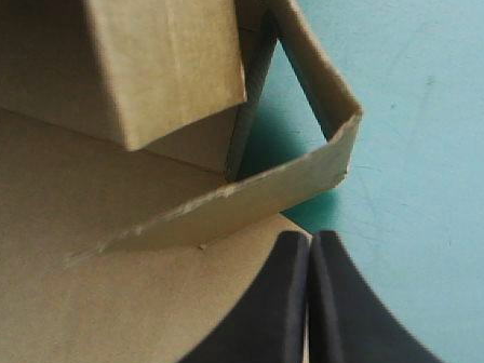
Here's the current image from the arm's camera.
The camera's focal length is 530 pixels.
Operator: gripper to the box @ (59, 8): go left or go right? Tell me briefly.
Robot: Easy: left.
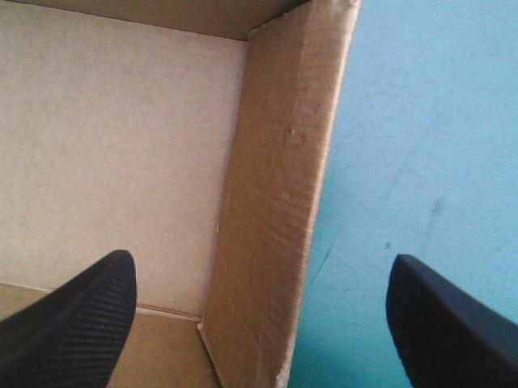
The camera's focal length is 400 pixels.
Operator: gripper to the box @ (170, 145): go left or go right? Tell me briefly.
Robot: Easy: left.
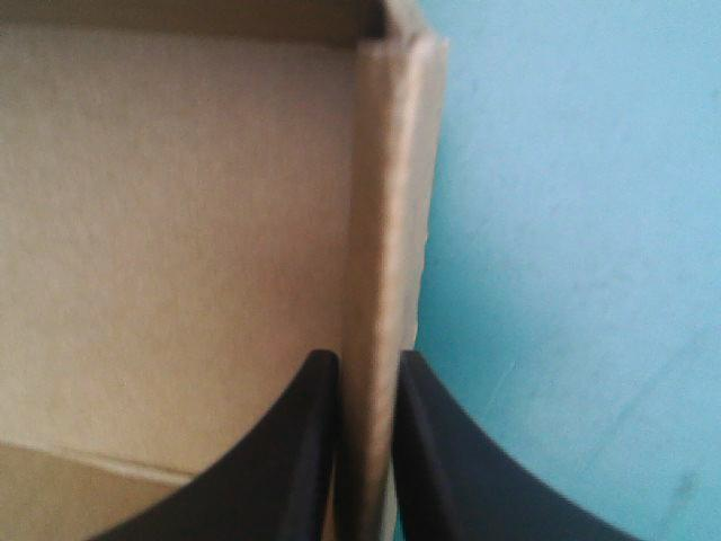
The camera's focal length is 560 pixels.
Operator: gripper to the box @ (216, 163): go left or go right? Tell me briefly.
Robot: Easy: left.
